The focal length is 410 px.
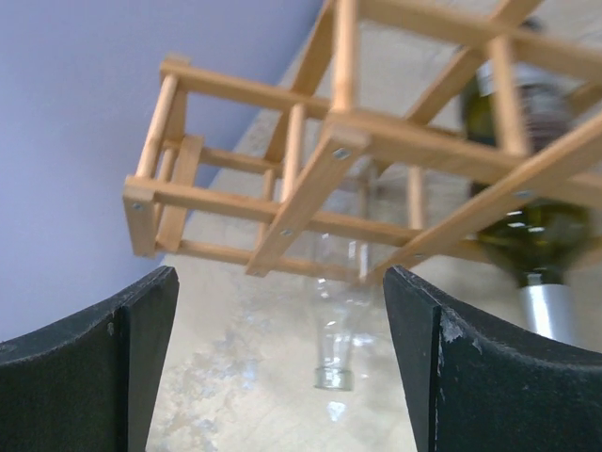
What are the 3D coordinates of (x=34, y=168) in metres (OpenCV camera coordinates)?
(-0.320, -0.069, 0.474)

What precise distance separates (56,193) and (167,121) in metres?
0.293

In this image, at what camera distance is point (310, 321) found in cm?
43.2

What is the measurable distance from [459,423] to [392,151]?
14.5cm

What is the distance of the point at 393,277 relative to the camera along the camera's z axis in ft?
0.463

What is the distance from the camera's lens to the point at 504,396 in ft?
0.230

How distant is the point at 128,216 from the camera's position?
28.8 cm

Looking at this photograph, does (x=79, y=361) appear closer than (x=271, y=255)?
Yes

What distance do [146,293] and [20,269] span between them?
1.625 ft

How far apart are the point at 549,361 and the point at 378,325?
0.341 meters

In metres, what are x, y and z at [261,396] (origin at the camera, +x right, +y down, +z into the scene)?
(-0.042, 0.179, 0.424)

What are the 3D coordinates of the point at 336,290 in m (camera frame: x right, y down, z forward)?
(0.034, 0.063, 0.399)

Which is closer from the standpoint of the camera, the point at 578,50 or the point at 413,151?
the point at 413,151

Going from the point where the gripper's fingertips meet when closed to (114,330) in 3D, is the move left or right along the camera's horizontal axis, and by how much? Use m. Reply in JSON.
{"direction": "left", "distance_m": 0.036}

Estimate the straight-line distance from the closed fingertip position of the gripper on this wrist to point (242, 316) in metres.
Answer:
0.348

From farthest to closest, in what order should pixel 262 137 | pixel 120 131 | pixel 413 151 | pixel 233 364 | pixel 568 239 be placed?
1. pixel 262 137
2. pixel 120 131
3. pixel 233 364
4. pixel 568 239
5. pixel 413 151

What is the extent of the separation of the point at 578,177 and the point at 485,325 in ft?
0.569

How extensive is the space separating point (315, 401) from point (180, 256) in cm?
29.3

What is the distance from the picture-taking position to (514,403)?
6.8 cm

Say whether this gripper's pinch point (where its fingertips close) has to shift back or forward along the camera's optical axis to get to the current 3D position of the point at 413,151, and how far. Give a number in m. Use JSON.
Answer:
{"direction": "forward", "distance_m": 0.060}

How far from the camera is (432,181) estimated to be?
43.2 cm

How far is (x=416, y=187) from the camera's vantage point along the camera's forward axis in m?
0.332

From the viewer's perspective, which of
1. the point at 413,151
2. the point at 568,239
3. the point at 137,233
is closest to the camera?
the point at 413,151

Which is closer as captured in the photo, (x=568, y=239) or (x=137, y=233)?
(x=568, y=239)

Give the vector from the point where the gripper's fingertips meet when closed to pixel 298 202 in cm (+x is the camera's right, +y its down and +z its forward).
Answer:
(0.6, -3.2, 10.2)

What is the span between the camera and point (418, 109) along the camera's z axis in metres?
0.343

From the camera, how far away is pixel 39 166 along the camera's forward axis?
1.569 feet
